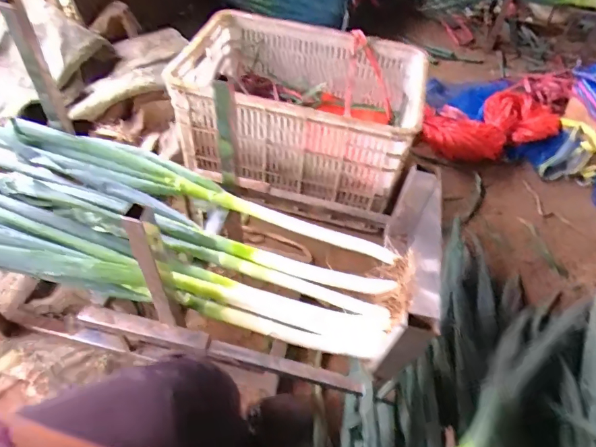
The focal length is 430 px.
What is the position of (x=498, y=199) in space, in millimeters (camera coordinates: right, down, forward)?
(516, -62, 1091)

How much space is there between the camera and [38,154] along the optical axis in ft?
2.595

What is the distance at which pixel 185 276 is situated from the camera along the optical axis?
2.104 ft

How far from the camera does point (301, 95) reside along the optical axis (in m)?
1.061

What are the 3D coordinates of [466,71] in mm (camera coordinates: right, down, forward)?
(594, -537, 1498)

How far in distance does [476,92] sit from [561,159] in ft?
1.255

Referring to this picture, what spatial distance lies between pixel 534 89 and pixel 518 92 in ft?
0.444

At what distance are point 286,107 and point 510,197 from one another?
0.647m

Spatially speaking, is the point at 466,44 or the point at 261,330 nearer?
the point at 261,330

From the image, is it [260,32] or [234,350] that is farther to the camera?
[260,32]

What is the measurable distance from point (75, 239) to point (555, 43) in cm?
173.4

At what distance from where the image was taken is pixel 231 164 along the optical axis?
95.4cm

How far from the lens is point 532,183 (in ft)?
3.650

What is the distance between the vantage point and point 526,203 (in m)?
1.068

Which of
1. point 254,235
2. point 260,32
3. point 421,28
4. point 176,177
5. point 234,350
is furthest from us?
point 421,28

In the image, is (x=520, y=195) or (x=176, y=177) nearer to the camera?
(x=176, y=177)

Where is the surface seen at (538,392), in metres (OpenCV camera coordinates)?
(0.380, 0.266, 0.668)

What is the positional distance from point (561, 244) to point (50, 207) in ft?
3.533

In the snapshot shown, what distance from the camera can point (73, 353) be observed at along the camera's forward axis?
77.7cm

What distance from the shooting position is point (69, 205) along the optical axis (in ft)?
2.222

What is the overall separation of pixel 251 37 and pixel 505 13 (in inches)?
44.09

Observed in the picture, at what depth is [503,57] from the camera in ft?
5.013

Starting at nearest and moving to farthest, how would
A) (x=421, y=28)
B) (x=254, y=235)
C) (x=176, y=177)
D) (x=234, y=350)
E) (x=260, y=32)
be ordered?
(x=234, y=350) → (x=176, y=177) → (x=254, y=235) → (x=260, y=32) → (x=421, y=28)
